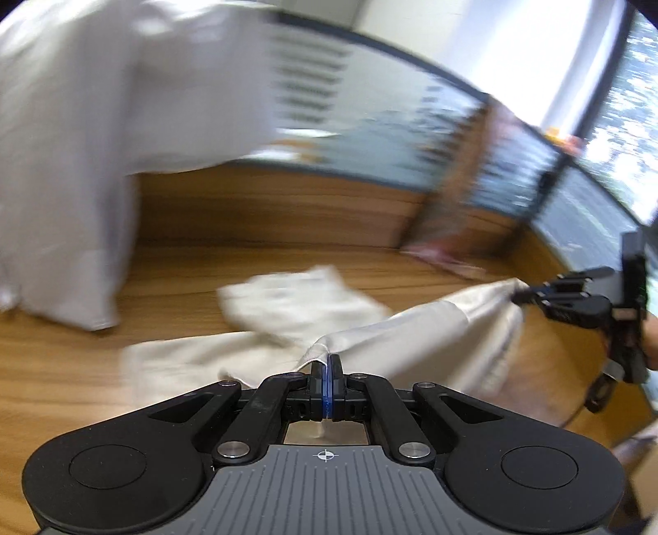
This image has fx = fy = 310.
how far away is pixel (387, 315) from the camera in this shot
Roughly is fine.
43 centimeters
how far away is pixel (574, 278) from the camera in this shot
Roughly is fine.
29 centimeters
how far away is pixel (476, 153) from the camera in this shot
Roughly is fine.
43 centimeters
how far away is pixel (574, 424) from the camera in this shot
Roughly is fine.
38 centimeters
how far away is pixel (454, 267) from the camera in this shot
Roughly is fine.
58 centimeters
